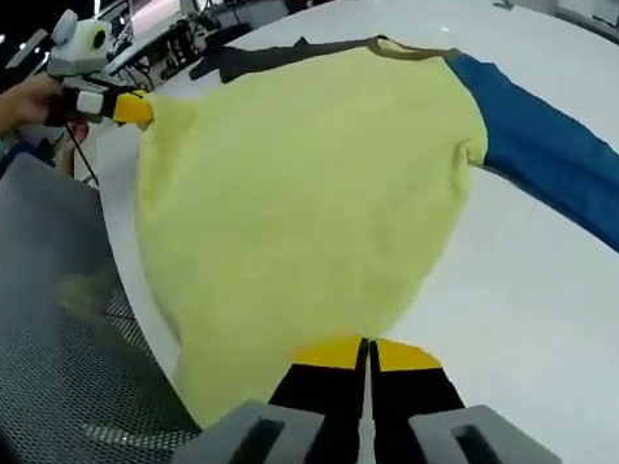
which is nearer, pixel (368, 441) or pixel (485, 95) pixel (368, 441)
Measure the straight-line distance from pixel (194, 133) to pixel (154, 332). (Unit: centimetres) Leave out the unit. 22.1
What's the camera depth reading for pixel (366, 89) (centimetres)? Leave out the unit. 25.1
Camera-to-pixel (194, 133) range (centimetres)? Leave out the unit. 28.8
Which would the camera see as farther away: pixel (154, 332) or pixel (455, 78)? pixel (455, 78)
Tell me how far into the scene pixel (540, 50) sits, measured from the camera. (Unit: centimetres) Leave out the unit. 26.1
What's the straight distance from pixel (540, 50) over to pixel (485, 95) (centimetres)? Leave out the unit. 27.6
